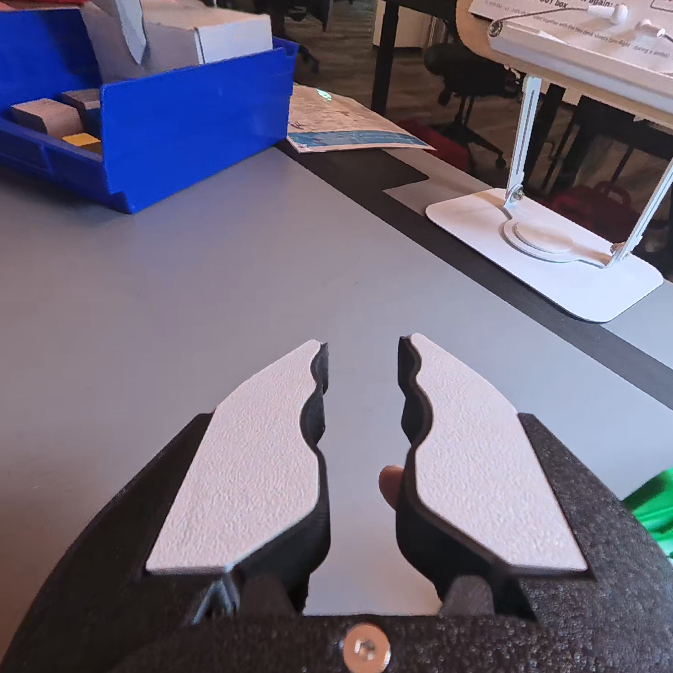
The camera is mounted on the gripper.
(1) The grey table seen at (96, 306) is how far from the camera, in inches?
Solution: 11.6
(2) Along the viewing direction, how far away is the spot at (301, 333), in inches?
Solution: 11.6
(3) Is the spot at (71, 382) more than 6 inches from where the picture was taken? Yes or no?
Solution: Yes.
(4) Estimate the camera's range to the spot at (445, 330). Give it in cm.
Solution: 31.1
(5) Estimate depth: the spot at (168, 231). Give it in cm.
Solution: 37.5
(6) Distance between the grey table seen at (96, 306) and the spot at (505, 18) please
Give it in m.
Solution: 0.386
